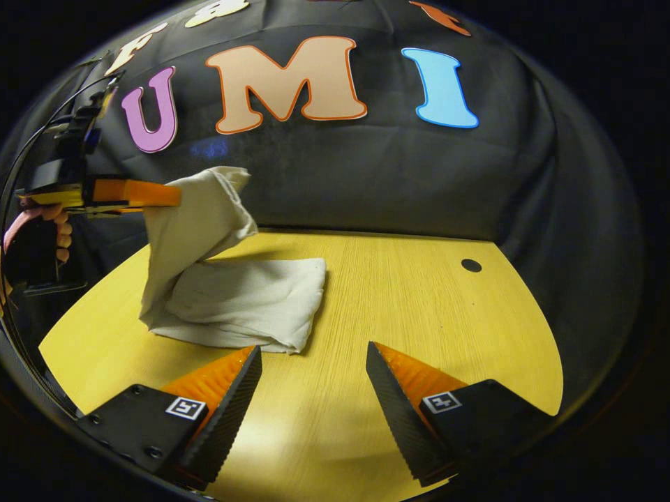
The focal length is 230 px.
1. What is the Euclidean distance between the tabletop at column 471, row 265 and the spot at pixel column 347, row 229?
34 cm
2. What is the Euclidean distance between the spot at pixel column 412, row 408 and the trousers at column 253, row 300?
35 cm
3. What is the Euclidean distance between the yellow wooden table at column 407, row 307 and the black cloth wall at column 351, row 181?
34 cm
